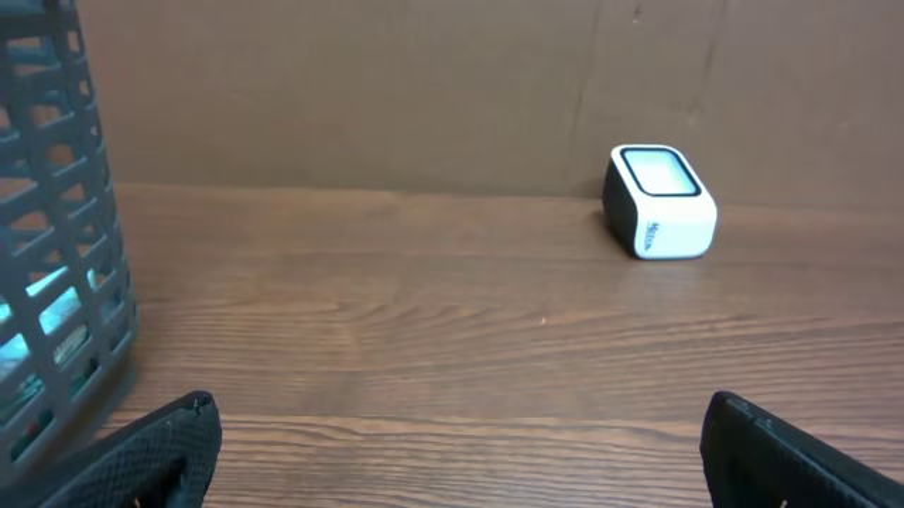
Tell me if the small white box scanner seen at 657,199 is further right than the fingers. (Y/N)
Y
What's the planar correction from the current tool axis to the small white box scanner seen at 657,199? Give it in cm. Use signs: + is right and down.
21.0, 8.5
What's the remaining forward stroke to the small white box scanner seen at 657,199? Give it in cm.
38.0
